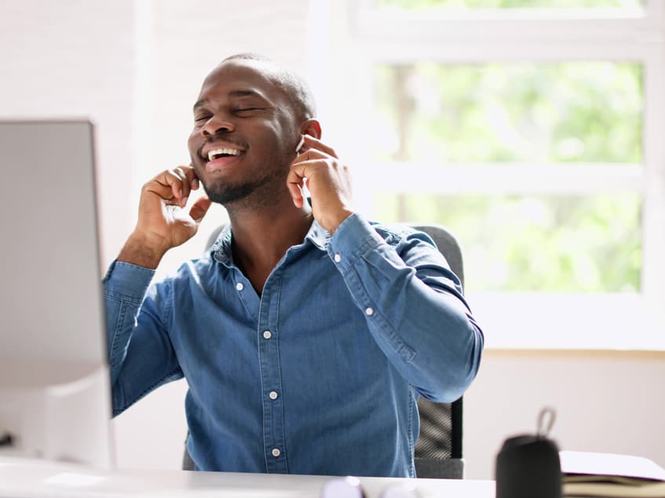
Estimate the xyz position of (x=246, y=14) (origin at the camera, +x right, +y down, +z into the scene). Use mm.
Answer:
(-238, -647, 2571)

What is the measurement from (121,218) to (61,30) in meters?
0.56

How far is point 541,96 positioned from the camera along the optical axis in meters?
2.88

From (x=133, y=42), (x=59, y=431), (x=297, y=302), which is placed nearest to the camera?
(x=59, y=431)

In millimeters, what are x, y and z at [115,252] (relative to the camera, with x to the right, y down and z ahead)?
(-602, 9, 2572)

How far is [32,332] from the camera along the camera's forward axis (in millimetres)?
992

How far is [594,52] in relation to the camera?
2.82 m

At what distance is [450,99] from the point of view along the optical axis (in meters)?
2.90

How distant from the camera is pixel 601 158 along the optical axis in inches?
113

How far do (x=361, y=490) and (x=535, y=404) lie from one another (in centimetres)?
151

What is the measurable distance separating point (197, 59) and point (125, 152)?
0.33m

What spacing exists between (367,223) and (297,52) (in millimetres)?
1210

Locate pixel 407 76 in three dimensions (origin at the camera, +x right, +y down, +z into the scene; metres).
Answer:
(0.23, -0.53, 2.90)

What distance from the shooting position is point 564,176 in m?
2.83

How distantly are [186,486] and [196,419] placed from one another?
0.34 metres

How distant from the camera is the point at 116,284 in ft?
4.99

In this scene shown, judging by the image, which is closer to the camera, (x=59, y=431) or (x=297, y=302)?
(x=59, y=431)

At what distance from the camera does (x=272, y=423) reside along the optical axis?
1.53 metres

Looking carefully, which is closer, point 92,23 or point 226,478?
point 226,478

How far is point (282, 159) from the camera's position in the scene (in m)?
1.66

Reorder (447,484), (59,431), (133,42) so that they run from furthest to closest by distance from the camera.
(133,42) > (447,484) > (59,431)

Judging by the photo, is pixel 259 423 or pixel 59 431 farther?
pixel 259 423

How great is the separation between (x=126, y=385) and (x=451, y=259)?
62 cm
